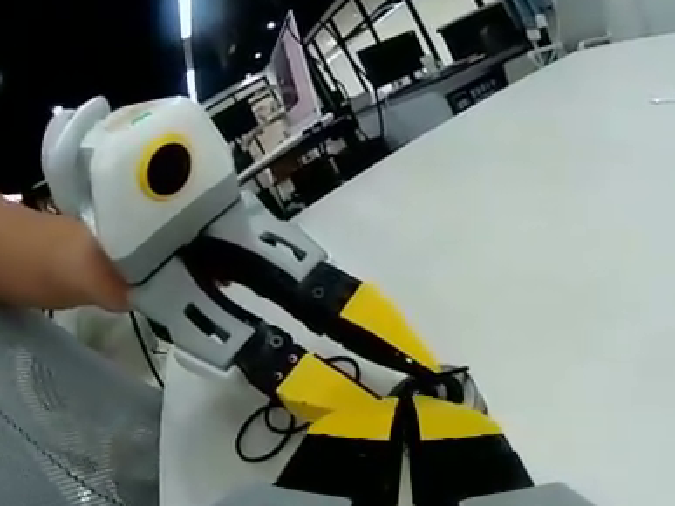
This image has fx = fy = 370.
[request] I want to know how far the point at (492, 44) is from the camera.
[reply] Approximately 201.3 cm.
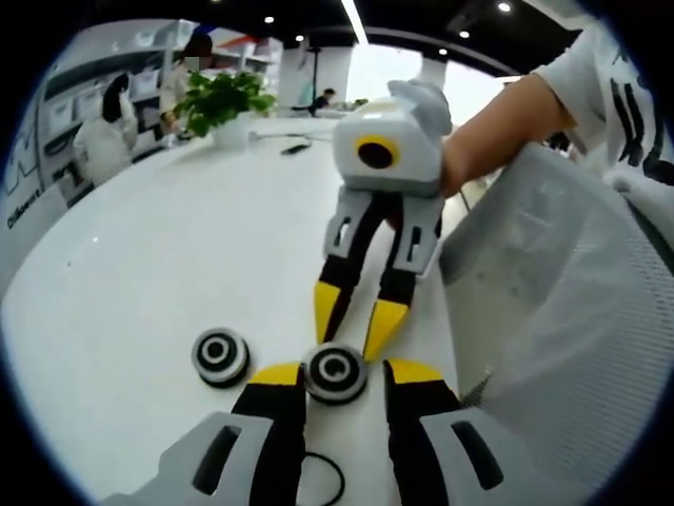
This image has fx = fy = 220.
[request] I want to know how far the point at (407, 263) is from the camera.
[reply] Approximately 14.6 cm.
